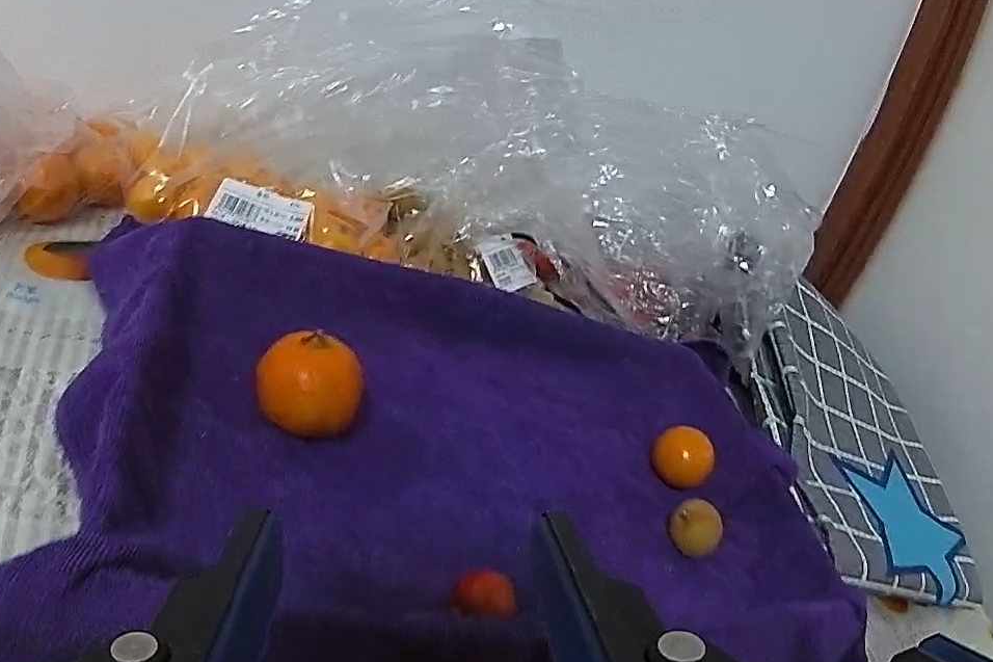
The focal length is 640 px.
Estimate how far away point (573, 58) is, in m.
0.46
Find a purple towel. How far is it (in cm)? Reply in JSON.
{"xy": [500, 412], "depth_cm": 32.2}
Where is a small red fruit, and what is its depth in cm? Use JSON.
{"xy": [482, 590], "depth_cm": 20.2}
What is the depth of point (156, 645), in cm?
7.4
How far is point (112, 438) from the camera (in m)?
0.18
